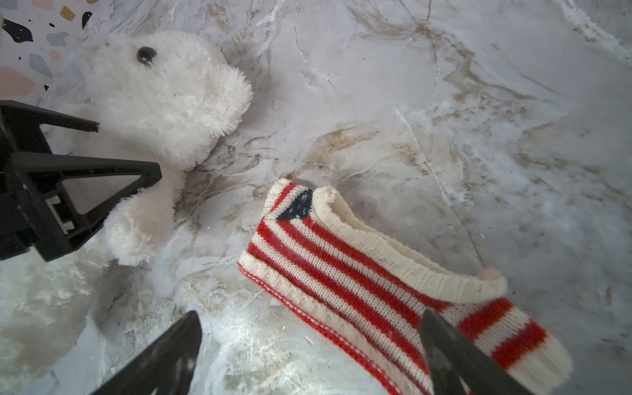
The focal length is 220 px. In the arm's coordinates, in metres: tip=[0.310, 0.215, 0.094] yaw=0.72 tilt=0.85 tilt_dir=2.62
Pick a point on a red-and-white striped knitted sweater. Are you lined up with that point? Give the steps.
Red-and-white striped knitted sweater: pixel (356, 284)
Where the gripper would land if lowered vertically: (342, 303)
Offset right in the picture: about 0.010 m
Offset up in the picture: about 0.011 m
Picture right, in the arm's axes = (cos(yaw), sin(yaw)) = (cos(0.72), sin(0.72)) = (0.752, 0.659)
Picture up, in the arm's axes = (-sin(yaw), cos(yaw)) = (-0.659, 0.752)
Move = offset right * picture right + offset up * picture up = 0.010 * (0.752, 0.659) + 0.011 * (-0.659, 0.752) = (0.000, 0.015) m
Target = tip + move = (0.310, 0.215) + (0.000, 0.015) = (0.310, 0.230) m
Distance to move = sqrt(0.000^2 + 0.015^2) = 0.015 m
Lined up (within 0.02 m)? 0.015 < 0.02, so yes
